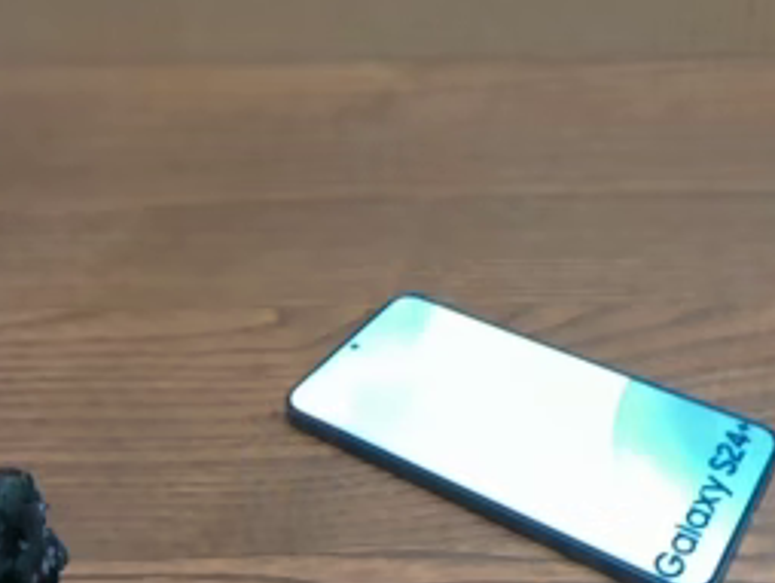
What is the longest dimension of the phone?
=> 6.1 inches.
